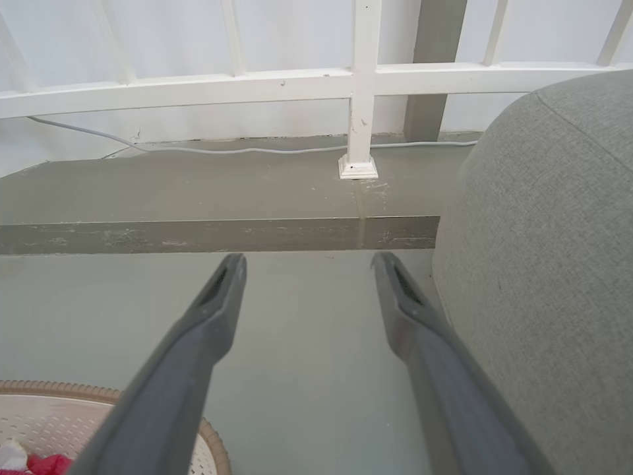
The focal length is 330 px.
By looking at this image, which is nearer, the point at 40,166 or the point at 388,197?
the point at 388,197

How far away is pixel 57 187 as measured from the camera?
25.14 inches

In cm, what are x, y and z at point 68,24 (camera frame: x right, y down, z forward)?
(-54.4, -46.8, 65.3)

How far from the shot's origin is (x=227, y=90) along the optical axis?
521 millimetres

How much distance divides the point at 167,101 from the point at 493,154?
49.8 cm

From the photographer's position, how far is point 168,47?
0.69 metres

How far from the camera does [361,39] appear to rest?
1.582 feet

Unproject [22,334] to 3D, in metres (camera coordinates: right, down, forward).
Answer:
(-0.451, 0.150, 0.458)

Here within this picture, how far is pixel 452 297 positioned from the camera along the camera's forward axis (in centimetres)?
33.1

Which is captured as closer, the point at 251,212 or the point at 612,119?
the point at 612,119

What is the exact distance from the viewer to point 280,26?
2.214 feet

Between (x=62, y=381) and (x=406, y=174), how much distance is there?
640 millimetres

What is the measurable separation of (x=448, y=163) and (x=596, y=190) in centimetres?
50.3

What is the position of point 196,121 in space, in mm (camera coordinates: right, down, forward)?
(-305, -297, 805)

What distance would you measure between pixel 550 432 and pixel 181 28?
33.61 inches

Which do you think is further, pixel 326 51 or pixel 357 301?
pixel 326 51

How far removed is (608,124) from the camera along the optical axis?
0.645 feet

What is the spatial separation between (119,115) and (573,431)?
936mm

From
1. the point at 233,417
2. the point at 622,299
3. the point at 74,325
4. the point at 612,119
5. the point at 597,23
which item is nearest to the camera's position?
the point at 622,299

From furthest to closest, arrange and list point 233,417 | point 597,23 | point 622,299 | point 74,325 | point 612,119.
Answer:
point 597,23
point 74,325
point 233,417
point 612,119
point 622,299

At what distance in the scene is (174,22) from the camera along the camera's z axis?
0.66 metres

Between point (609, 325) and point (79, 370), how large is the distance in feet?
1.80

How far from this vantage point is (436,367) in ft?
0.23
